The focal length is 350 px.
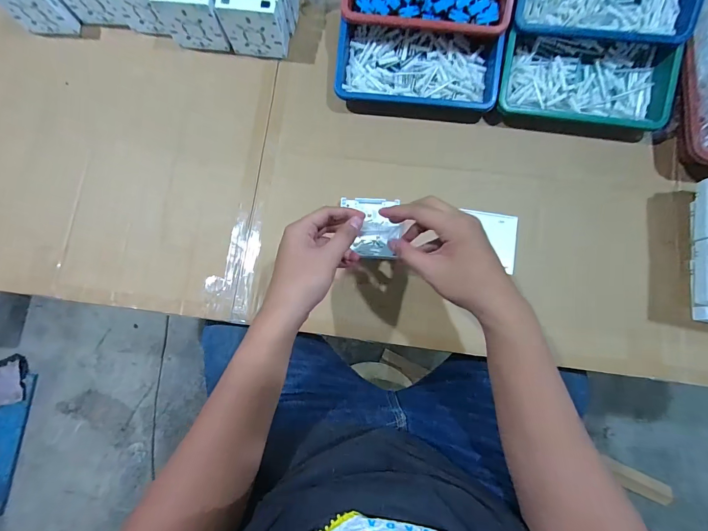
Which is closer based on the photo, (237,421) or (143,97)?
(237,421)

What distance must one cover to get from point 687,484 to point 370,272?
4.660ft

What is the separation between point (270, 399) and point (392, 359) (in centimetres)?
85.2

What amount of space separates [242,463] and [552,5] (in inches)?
26.89

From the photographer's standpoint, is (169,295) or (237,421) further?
(169,295)

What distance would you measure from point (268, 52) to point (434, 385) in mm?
566

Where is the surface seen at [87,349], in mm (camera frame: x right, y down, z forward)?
(-926, 294, 1200)

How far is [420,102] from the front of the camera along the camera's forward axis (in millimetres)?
515

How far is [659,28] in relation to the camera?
0.47 metres

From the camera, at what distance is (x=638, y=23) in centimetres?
47.1

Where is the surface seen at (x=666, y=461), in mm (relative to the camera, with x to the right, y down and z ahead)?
(1027, 643, 1136)

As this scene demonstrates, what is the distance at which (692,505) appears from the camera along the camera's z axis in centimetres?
111.5

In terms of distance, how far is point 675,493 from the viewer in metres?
1.13

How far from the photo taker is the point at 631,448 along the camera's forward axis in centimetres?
118.3

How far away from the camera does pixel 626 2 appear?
47.4 cm

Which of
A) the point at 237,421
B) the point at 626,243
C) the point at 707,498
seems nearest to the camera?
the point at 237,421

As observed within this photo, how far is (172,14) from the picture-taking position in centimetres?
50.5

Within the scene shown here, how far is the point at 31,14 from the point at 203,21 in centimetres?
28.1

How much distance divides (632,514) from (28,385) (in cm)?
164.3

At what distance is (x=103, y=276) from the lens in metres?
0.51

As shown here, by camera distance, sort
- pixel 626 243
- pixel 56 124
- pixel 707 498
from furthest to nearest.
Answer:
pixel 707 498, pixel 56 124, pixel 626 243

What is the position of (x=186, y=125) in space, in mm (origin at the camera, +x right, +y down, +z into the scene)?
(-267, -224, 551)
